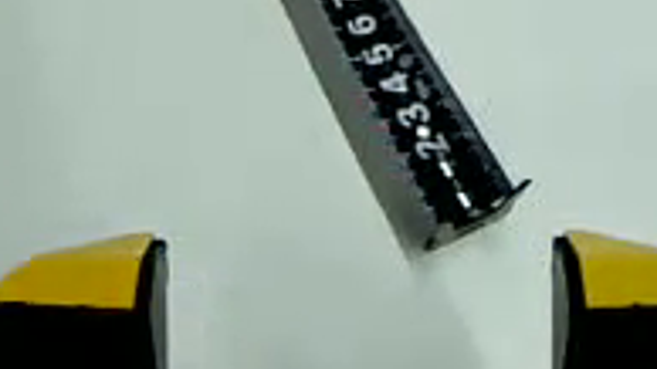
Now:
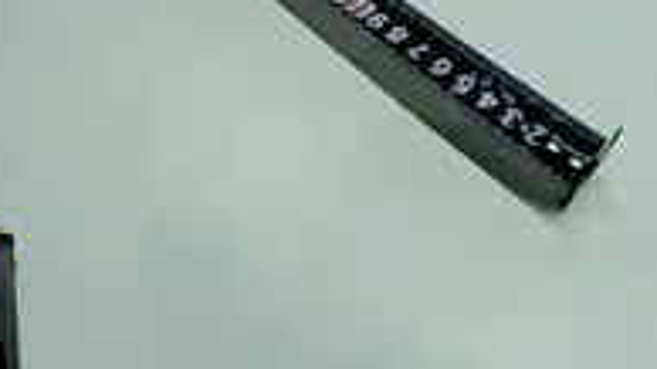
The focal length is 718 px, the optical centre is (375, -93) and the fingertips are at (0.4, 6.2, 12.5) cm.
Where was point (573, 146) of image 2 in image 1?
[469, 179]
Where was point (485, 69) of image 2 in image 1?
[412, 46]
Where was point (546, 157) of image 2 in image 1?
[429, 180]
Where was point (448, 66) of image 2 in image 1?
[372, 26]
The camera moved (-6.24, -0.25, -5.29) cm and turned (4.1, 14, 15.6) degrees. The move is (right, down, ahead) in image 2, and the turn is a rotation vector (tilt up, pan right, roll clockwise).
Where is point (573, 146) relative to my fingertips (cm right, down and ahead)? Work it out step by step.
Same point in image 1: (469, 179)
Lens distortion: large, but it mostly cancels out here
With the camera's turn undone = (469, 179) rotated by (-4.1, -14, -15.6) degrees = (373, 222)
Disparity in x = 373 - 573 = -200 px
Pixels from centre = 373 - 375 = -2 px
Depth = (focal length * move right - pixels from centre * move ahead) / disparity = (718 * (-6.24) - (-2) * (-5.29)) / (-200) = (-4480.32 - 10.58) / (-200) = -4490.9 / (-200) = 22.5 cm
Right of the camera ≈ 6.6 cm
Down from the camera ≈ 8.0 cm
From the fingertips = (right, down, depth) - fingertips = (6.6, 8.0, 22.5) - (0.4, 6.2, 12.5) = (6.2, 1.8, 10.0) cm
Between the fingers? no
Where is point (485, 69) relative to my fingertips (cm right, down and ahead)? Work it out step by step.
Same point in image 1: (412, 46)
Lens distortion: small
With the camera's turn undone = (412, 46) rotated by (-4.1, -14, -15.6) degrees = (281, 110)
Disparity in x = 281 - 485 = -204 px
Pixels from centre = 281 - 375 = -94 px
Depth = (focal length * move right - pixels from centre * move ahead) / disparity = (718 * (-6.24) - (-94) * (-5.29)) / (-204) = (-4480.32 - 497.26) / (-204) = -4977.58 / (-204) = 24.4 cm
Right of the camera ≈ 3.8 cm
Down from the camera ≈ 5.7 cm
From the fingertips = (right, down, depth) - fingertips = (3.8, 5.7, 24.4) - (0.4, 6.2, 12.5) = (3.4, -0.5, 11.9) cm
Between the fingers? no
